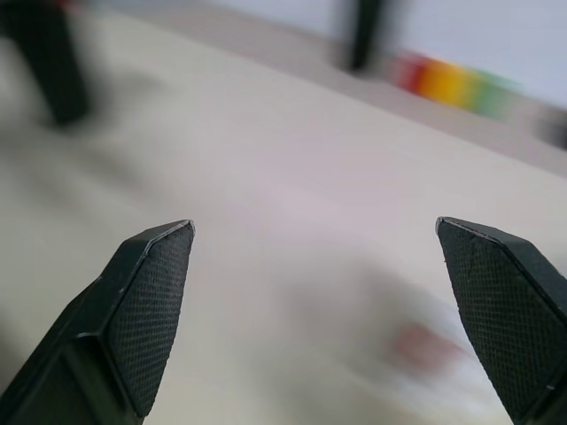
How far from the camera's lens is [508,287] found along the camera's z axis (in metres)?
0.07

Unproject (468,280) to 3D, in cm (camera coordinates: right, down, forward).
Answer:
(4.5, 1.6, 8.4)

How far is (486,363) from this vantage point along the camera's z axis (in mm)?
75

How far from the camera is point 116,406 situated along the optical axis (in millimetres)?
62

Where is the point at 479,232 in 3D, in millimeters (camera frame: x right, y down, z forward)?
(46, 5, 80)

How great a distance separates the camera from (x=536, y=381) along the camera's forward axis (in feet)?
0.20

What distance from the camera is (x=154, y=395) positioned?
71 mm

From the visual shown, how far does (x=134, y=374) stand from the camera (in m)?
0.06

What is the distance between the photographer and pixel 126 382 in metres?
0.06

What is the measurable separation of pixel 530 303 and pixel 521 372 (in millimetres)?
14

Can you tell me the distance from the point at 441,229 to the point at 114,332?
83 mm

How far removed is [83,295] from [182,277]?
32 mm

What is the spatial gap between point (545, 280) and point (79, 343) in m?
0.08

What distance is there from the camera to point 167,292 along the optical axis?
8.1cm

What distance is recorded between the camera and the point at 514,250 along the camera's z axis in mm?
70

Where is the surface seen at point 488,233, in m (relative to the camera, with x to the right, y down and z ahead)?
(0.047, 0.005, 0.078)
